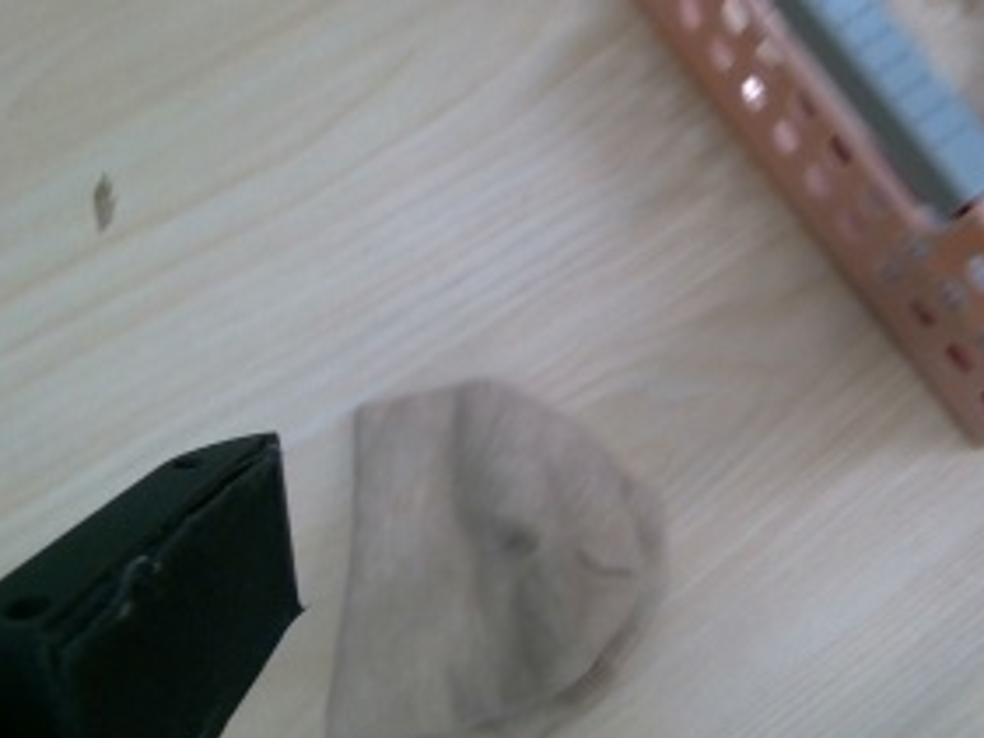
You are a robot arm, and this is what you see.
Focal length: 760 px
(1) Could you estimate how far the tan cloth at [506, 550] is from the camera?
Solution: 0.198 metres
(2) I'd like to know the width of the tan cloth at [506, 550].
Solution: 0.083 metres
